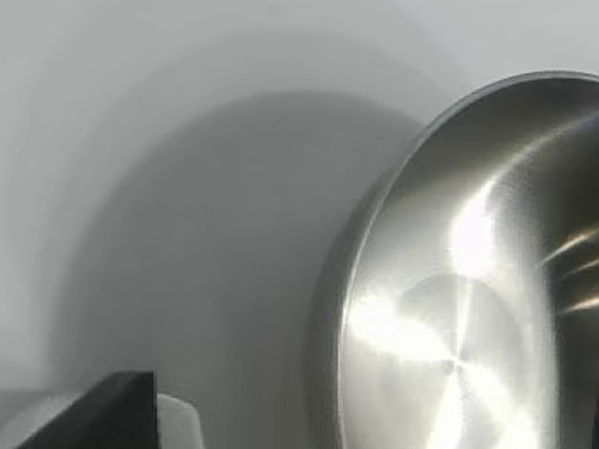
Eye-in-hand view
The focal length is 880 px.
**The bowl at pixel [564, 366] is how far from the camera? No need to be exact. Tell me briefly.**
Around 36 cm.

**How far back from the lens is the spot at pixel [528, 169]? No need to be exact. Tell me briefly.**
Maybe 33 cm.

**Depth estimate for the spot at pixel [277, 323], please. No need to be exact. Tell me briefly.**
It's about 33 cm away.

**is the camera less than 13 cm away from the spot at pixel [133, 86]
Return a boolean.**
False

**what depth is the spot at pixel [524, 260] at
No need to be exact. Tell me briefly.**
Close to 36 cm.

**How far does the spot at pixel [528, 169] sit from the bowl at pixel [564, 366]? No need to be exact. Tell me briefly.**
I get 9 cm.

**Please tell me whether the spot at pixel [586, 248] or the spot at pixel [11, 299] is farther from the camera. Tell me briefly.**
The spot at pixel [586, 248] sits farther back.

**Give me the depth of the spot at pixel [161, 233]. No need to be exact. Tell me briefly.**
31 cm, roughly.

